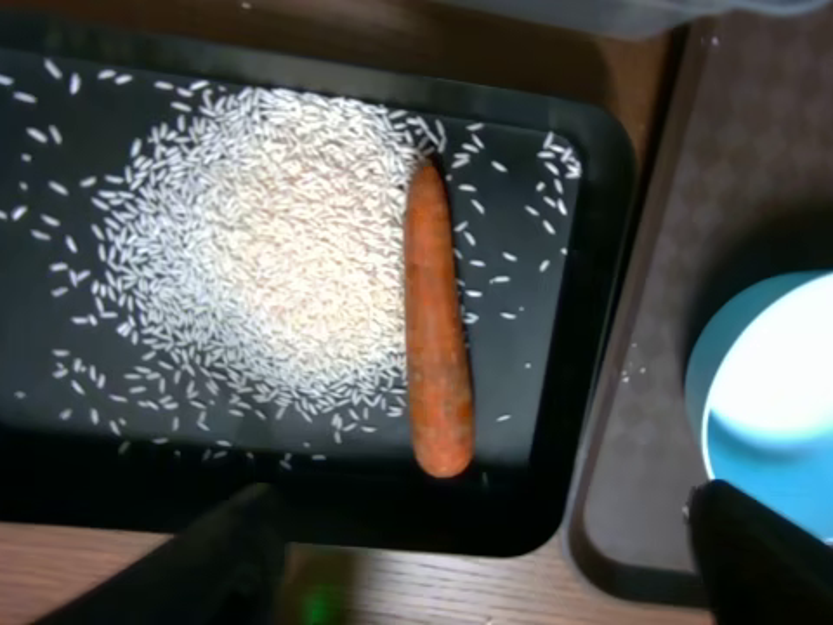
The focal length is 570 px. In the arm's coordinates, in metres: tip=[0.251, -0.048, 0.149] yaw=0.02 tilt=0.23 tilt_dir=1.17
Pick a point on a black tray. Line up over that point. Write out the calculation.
Black tray: pixel (14, 471)
Where the gripper would land: (450, 314)
Error right in the image ~ -0.193 m
Error up in the image ~ -0.073 m
Image right, in the arm's axes = (cos(yaw), sin(yaw)) = (cos(0.02), sin(0.02)) = (1.000, 0.020)
Image up, in the arm's axes = (-sin(yaw), cos(yaw)) = (-0.020, 1.000)
Move = error right * image right + error up * image up = -0.193 * (1.000, 0.020) + (-0.073) * (-0.020, 1.000) = (-0.192, -0.077) m
New position = tip + move = (0.251, -0.048) + (-0.192, -0.077) = (0.059, -0.125) m
Length of the move = sqrt((-0.192)**2 + (-0.077)**2) = 0.207 m
Lined up to begin with (within 0.02 m)? 0.207 >= 0.02, so no
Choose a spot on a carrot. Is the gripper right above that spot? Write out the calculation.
Carrot: pixel (441, 414)
Where the gripper would land: (450, 314)
Error right in the image ~ -0.004 m
Error up in the image ~ -0.041 m
Image right, in the arm's axes = (cos(yaw), sin(yaw)) = (cos(0.02), sin(0.02)) = (1.000, 0.020)
Image up, in the arm's axes = (-sin(yaw), cos(yaw)) = (-0.020, 1.000)
Move = error right * image right + error up * image up = -0.004 * (1.000, 0.020) + (-0.041) * (-0.020, 1.000) = (-0.003, -0.041) m
New position = tip + move = (0.251, -0.048) + (-0.003, -0.041) = (0.248, -0.089) m
Length of the move = sqrt((-0.003)**2 + (-0.041)**2) = 0.041 m
Lined up (within 0.02 m)? 0.041 >= 0.02, so no
